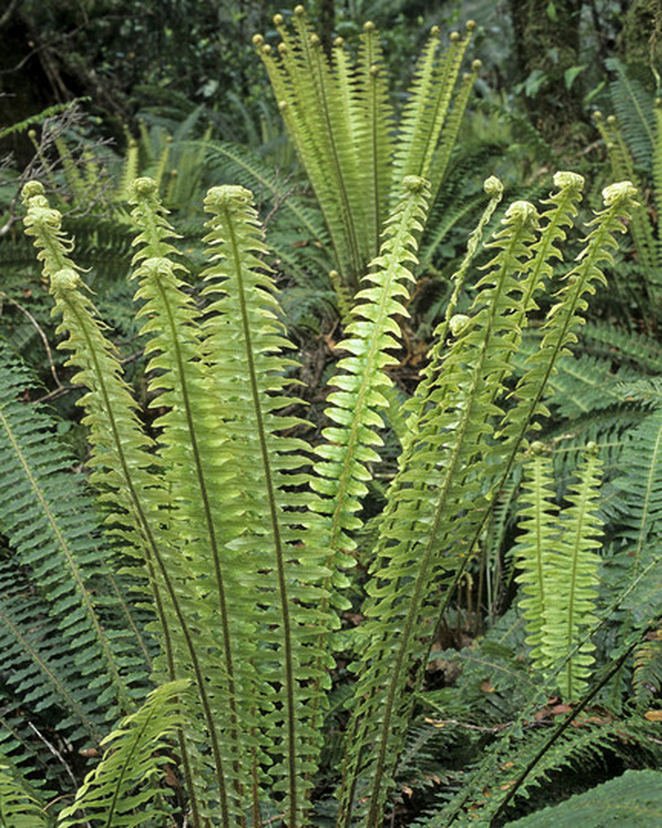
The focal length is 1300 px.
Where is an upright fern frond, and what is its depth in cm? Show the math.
Pixel: (121, 459)
Edge pixels: (39, 187), (222, 790)
Apparent span = sqrt((222 - 39)**2 + (790 - 187)**2) = 630 px
Real span ~ 66.6 cm
Distance = focal length * real span / apparent span = 1300 * 66.6 / 630 = 137.4 cm
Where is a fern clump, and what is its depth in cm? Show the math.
Pixel: (363, 126)
Edge pixels: (357, 289), (363, 28)
Apparent span = sqrt((363 - 357)**2 + (289 - 28)**2) = 261 px
Real span ~ 66.6 cm
Distance = focal length * real span / apparent span = 1300 * 66.6 / 261 = 331.7 cm
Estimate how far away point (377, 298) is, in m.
1.453
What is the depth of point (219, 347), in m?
1.355
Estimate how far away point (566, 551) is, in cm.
192.0
